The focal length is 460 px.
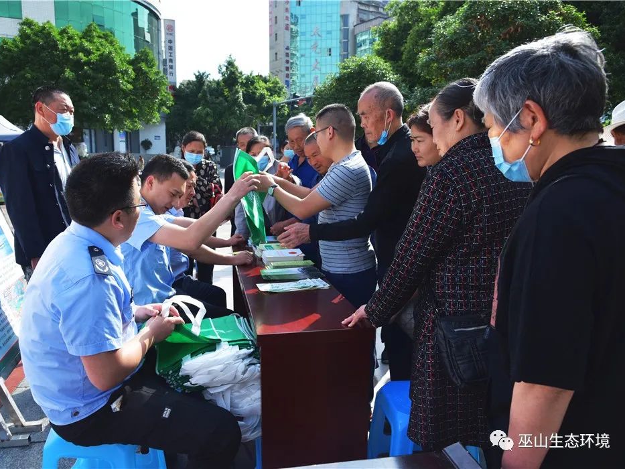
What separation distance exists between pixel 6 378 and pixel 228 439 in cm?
162

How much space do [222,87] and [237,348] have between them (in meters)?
35.4

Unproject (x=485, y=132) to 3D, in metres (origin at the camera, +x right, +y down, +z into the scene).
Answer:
(0.58, -0.34, 1.53)

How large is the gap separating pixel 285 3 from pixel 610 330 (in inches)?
2678

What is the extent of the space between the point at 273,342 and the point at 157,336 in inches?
17.6

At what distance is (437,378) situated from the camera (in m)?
1.49

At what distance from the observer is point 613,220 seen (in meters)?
0.79

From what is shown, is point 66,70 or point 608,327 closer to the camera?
point 608,327

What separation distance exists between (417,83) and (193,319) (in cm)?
1500

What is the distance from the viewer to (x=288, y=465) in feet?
5.98

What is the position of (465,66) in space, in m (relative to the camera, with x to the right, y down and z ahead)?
(2.86, -3.14, 8.53)

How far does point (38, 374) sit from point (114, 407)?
0.27m

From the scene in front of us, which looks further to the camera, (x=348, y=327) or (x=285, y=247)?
(x=285, y=247)

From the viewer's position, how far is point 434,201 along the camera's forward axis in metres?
1.43

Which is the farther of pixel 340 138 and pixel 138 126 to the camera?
pixel 138 126

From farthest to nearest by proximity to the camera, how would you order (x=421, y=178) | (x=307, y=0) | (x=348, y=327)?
(x=307, y=0) > (x=421, y=178) > (x=348, y=327)

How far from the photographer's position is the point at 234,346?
1.94 meters

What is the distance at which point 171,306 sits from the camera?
1865 mm

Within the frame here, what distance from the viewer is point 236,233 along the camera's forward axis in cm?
372

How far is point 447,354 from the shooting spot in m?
1.40

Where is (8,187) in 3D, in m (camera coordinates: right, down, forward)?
(-2.09, -0.32, 3.14)

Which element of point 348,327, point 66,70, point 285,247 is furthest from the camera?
point 66,70

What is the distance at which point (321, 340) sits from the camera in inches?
67.7
